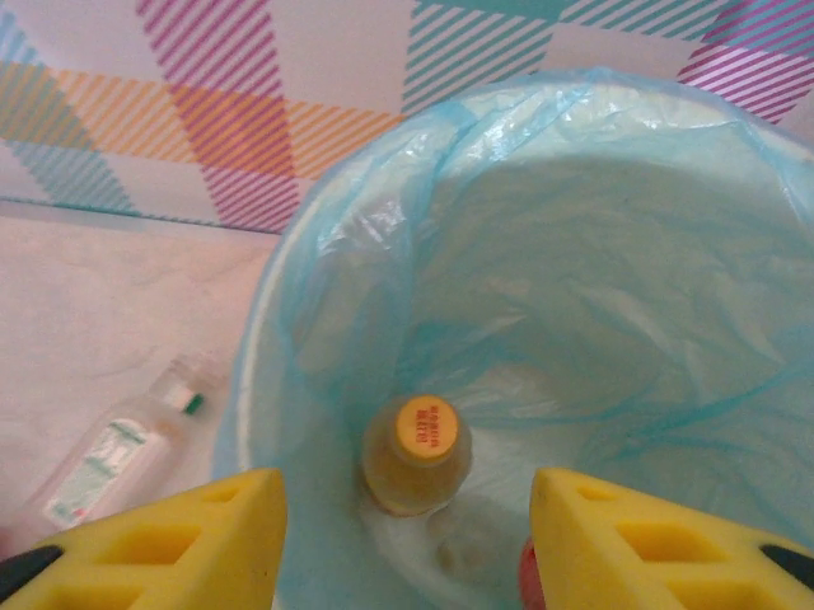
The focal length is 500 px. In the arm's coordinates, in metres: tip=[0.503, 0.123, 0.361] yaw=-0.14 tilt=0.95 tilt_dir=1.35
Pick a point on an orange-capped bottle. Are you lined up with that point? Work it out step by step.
Orange-capped bottle: pixel (416, 451)
Spot straight below the gripper: (359, 551)
Error right in the image ≈ 0.017 m
Error up in the image ≈ 0.032 m
Image right, in the arm's axes = (cos(yaw), sin(yaw)) = (cos(-0.14), sin(-0.14)) = (0.990, -0.140)
Image up, in the arm's axes = (-sin(yaw), cos(yaw)) = (0.140, 0.990)
Move = error right × image right + error up × image up = 0.017 × (0.990, -0.140) + 0.032 × (0.140, 0.990) = (0.021, 0.029) m
Goal = tip + move = (0.503, 0.123) + (0.021, 0.029) = (0.524, 0.152) m
Distance to move = √(0.021² + 0.029²) = 0.036 m
Lined up (within 0.02 m)? 0.036 ≥ 0.02, so no
